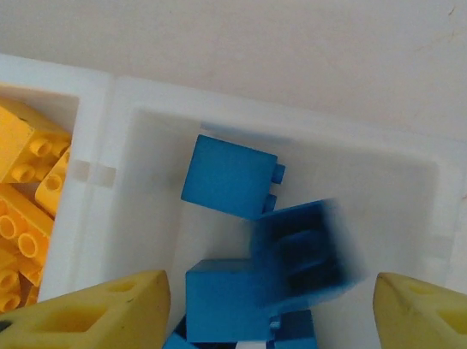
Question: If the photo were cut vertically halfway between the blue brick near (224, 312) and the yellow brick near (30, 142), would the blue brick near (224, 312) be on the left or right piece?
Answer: right

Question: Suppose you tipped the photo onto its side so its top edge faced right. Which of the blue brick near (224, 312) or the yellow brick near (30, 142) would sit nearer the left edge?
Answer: the blue brick

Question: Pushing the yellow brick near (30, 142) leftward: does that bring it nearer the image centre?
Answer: no

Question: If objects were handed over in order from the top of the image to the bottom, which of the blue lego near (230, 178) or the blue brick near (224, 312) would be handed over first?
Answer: the blue lego

